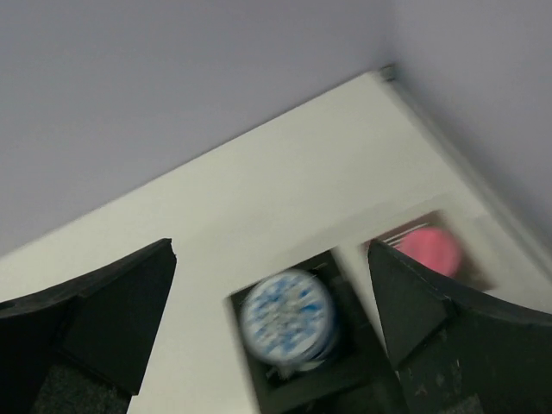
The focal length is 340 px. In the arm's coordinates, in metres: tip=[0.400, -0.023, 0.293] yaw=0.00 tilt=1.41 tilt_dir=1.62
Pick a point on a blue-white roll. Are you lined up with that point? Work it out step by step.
Blue-white roll: pixel (287, 317)
Going straight down, the gripper lands at: (323, 306)
Offset right in the image: about -0.026 m
Offset up in the image: about -0.007 m
Image right, in the arm's axes = (cos(yaw), sin(yaw)) = (cos(0.00), sin(0.00)) = (1.000, 0.000)
Image up, in the arm's axes = (-sin(yaw), cos(yaw)) = (0.000, 1.000)
Move = offset right * image right + offset up * image up = -0.026 * (1.000, 0.000) + (-0.007) * (0.000, 1.000) = (-0.026, -0.007) m
Target = tip + move = (0.400, -0.023) + (-0.026, -0.007) = (0.374, -0.030) m
Length of the move = sqrt((-0.026)^2 + (-0.007)^2) = 0.027 m
Lined up (within 0.02 m)? 0.027 >= 0.02, so no
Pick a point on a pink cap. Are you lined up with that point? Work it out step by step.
Pink cap: pixel (424, 248)
Going straight down, the gripper lands at: (323, 306)
Offset right in the image: about 0.075 m
Offset up in the image: about 0.037 m
Image right, in the arm's axes = (cos(yaw), sin(yaw)) = (cos(0.00), sin(0.00)) = (1.000, 0.000)
Image up, in the arm's axes = (-sin(yaw), cos(yaw)) = (0.000, 1.000)
Move = offset right * image right + offset up * image up = 0.075 * (1.000, 0.000) + 0.037 * (0.000, 1.000) = (0.075, 0.037) m
Target = tip + move = (0.400, -0.023) + (0.075, 0.037) = (0.475, 0.014) m
Length of the move = sqrt(0.075^2 + 0.037^2) = 0.084 m
Lined up (within 0.02 m)? 0.084 >= 0.02, so no
